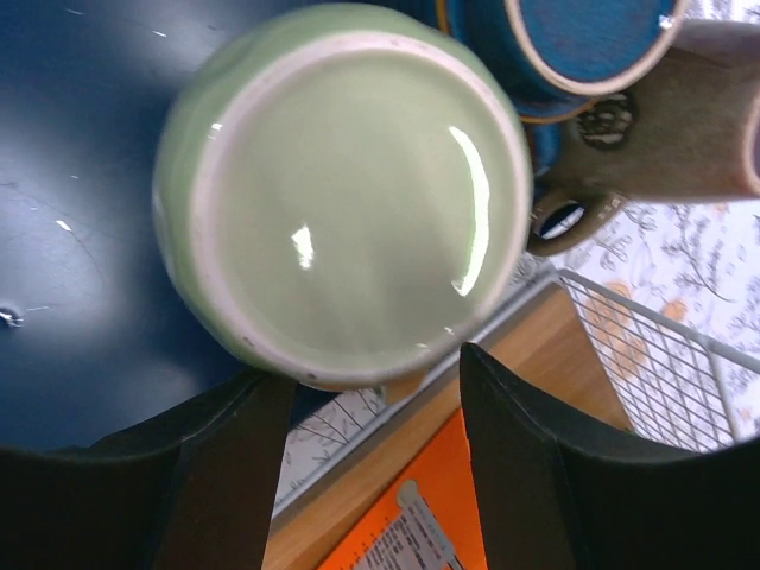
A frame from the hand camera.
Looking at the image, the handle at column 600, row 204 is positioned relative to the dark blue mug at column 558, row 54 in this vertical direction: down.
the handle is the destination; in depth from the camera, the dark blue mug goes farther
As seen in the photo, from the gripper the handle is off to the right.
